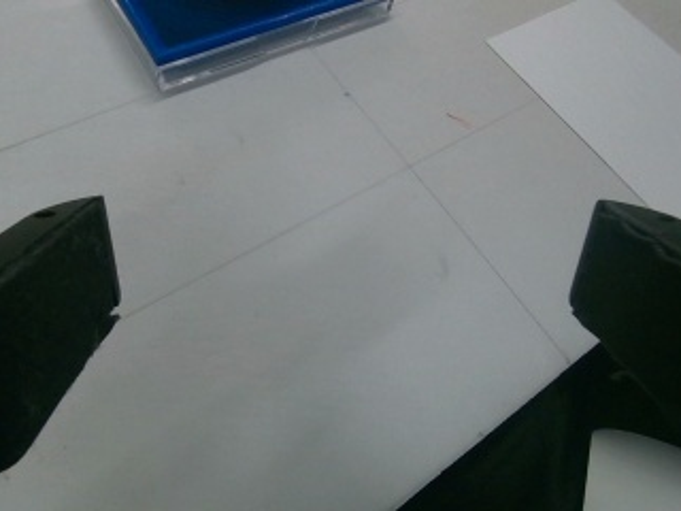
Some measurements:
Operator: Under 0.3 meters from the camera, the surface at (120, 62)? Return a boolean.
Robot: True
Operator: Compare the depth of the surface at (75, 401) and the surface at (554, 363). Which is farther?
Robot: surface at (554, 363)
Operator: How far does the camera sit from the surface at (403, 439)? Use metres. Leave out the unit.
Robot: 0.165
